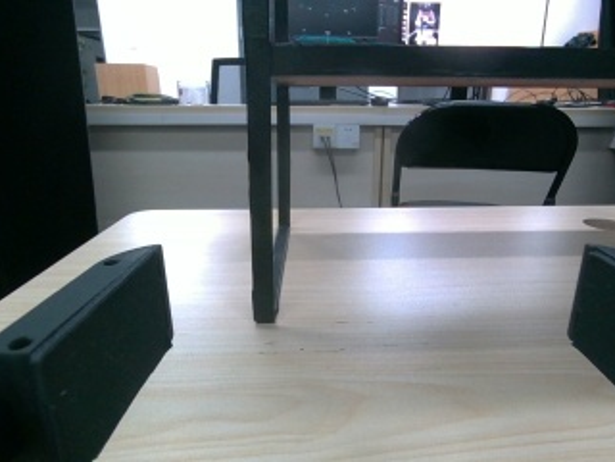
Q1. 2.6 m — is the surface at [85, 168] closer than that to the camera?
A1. Yes

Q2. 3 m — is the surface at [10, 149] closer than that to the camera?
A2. Yes

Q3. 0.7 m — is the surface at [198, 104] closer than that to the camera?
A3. No

